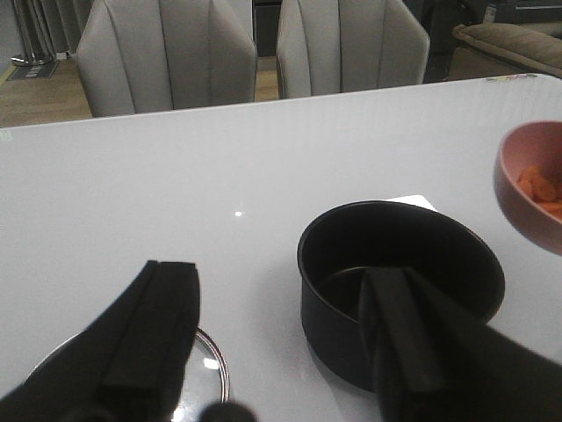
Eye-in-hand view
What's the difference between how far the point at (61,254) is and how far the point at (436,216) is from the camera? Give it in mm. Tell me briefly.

Approximately 100 mm.

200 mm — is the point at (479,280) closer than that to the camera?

no

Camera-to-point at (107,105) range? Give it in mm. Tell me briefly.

Looks like 1176 mm.

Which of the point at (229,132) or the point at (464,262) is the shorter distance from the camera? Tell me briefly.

That's the point at (464,262).

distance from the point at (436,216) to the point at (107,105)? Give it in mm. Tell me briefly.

roughly 1020 mm

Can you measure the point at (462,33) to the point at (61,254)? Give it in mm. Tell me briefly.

About 1777 mm.

